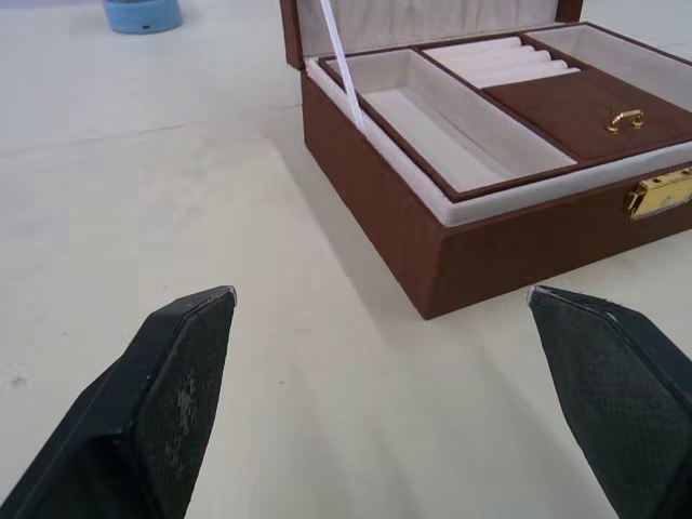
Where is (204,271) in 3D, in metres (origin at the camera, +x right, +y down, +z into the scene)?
(-0.070, 0.007, 0.211)

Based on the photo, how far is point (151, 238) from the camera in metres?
0.229

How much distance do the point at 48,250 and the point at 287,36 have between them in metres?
0.191

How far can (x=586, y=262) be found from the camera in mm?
213

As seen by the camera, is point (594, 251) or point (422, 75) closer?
point (594, 251)

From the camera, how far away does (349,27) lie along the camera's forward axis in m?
0.286

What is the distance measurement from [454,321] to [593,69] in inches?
7.33

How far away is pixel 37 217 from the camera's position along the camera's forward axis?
24.1cm

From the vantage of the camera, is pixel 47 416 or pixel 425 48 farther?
pixel 425 48

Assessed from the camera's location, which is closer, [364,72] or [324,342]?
[324,342]

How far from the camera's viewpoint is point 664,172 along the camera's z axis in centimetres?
18.7

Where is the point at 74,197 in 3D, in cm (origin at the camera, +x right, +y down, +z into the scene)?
(-16.4, -3.6, 25.5)

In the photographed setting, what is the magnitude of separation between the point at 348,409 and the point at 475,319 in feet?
0.232

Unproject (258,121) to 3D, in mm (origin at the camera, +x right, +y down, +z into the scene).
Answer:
(-66, -104, 325)

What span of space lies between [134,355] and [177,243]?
0.171 m

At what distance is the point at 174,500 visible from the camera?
0.219 ft

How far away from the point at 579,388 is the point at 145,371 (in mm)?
76

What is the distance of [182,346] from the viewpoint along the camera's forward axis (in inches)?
2.76

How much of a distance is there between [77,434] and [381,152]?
0.163 m

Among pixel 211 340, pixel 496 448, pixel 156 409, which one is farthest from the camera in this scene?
pixel 496 448

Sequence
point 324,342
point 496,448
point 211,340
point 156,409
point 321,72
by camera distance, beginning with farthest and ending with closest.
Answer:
1. point 321,72
2. point 324,342
3. point 496,448
4. point 211,340
5. point 156,409

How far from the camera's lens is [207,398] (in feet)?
0.271

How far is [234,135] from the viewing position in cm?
31.0
